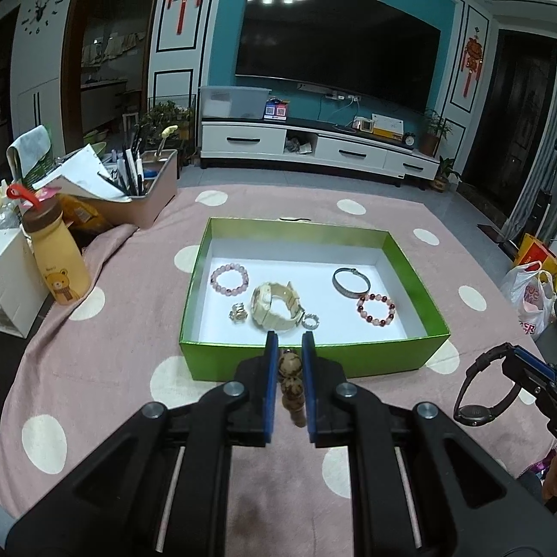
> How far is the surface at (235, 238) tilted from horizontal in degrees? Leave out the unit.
88
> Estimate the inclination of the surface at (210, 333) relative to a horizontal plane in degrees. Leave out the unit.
1
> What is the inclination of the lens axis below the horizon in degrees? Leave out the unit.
43
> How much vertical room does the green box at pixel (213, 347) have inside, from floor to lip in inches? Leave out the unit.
2.8
